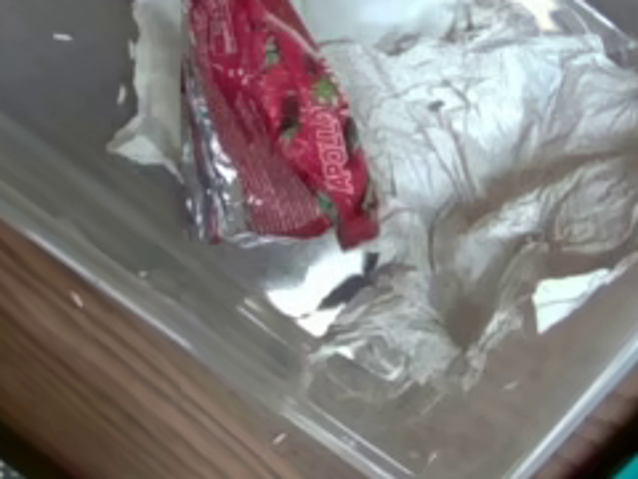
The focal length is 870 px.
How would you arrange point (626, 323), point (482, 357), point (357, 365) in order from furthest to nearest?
point (357, 365) > point (482, 357) > point (626, 323)

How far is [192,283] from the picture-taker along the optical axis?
32.9 cm

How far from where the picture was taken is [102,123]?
1.048ft

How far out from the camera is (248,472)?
0.344 m

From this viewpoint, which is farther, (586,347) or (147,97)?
(147,97)

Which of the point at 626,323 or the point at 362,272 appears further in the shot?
the point at 362,272

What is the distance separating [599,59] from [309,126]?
0.330 ft

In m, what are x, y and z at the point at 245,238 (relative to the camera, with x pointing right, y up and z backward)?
(-0.027, 0.000, -0.307)

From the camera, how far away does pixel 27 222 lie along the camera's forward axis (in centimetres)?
22.6

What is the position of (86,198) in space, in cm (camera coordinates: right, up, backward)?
(-8.9, 1.6, -32.2)

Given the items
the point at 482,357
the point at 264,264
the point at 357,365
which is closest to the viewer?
the point at 482,357

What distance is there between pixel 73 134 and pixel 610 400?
0.767 ft

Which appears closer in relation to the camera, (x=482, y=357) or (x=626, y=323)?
(x=626, y=323)

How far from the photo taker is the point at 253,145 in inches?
11.05

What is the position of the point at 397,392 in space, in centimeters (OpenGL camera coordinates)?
(2.7, -5.6, -32.3)

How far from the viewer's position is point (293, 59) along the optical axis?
0.276 meters

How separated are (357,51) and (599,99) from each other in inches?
3.19

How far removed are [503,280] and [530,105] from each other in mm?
68

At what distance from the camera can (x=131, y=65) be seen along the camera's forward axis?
318mm

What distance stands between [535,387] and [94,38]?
0.642ft

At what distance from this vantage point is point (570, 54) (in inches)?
12.21

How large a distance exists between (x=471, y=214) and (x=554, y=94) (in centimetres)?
4.9

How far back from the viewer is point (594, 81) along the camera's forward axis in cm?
30.5
